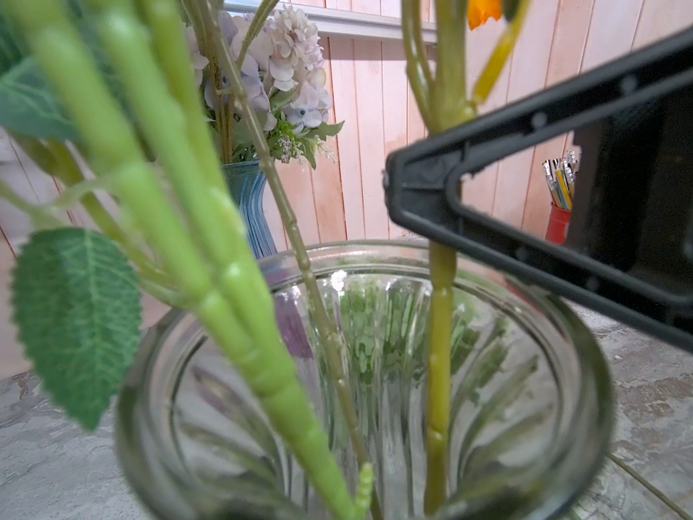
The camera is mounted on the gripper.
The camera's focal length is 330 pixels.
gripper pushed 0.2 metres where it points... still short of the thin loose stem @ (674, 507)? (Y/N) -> N
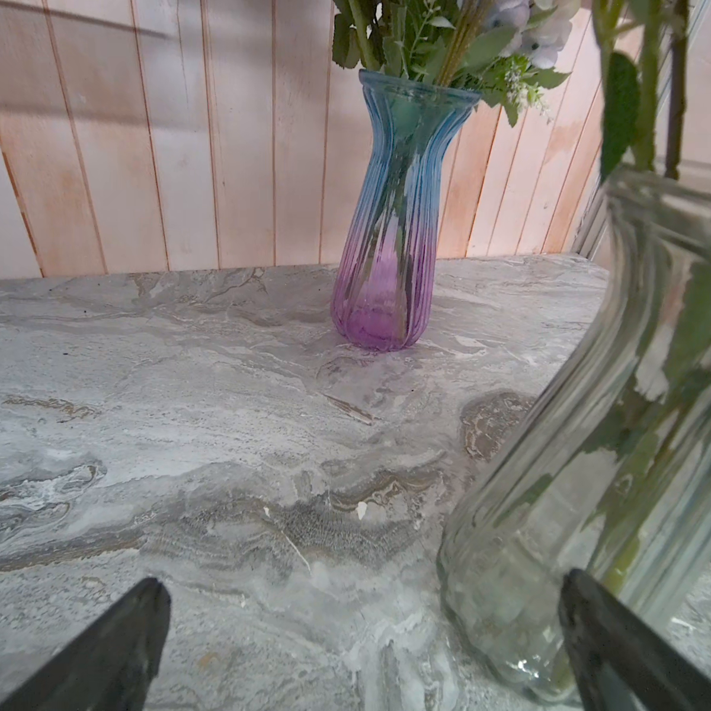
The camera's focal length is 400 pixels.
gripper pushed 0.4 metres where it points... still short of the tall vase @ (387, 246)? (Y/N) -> N
